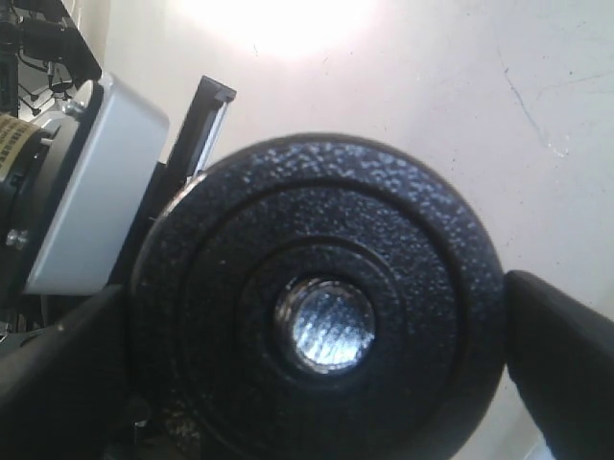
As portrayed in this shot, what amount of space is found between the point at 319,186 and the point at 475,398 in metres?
0.055

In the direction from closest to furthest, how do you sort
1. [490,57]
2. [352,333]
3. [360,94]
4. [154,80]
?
[352,333] < [490,57] < [360,94] < [154,80]

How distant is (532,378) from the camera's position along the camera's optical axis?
0.308 ft

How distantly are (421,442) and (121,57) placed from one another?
0.853 meters

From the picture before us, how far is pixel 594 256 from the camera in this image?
18.2 cm

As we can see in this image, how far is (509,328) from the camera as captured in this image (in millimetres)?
101

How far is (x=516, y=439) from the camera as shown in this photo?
8.07 inches

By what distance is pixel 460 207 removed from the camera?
0.098 m

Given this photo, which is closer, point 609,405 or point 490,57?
point 609,405

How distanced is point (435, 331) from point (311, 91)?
26.7cm

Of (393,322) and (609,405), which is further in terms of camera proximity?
(393,322)

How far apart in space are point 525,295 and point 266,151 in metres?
0.060

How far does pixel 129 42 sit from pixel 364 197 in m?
0.784

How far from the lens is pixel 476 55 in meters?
0.228

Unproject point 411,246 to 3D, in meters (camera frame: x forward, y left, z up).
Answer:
(0.098, -0.022, -0.008)

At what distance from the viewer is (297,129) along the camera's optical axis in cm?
35.4

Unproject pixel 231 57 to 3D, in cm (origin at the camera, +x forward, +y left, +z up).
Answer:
(45.4, 7.1, 14.7)

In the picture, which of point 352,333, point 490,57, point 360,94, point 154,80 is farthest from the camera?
point 154,80

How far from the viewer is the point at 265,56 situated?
0.398m

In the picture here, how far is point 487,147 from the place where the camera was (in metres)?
0.221

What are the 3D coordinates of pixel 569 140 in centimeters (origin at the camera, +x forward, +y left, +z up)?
(19.0, -10.5, 2.8)

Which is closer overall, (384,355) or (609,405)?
(609,405)
